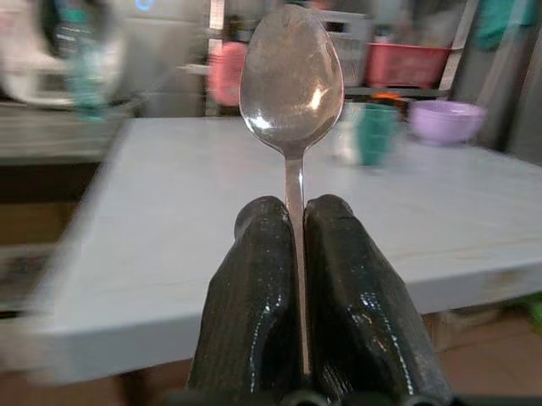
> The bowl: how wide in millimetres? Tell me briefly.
Measured across, the bowl comes to 155 millimeters.
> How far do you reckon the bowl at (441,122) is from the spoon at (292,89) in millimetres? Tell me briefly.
From the bowl at (441,122) to the spoon at (292,89) it is 746 millimeters.
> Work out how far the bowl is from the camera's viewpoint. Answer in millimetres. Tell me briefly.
The camera sees the bowl at a depth of 753 millimeters.
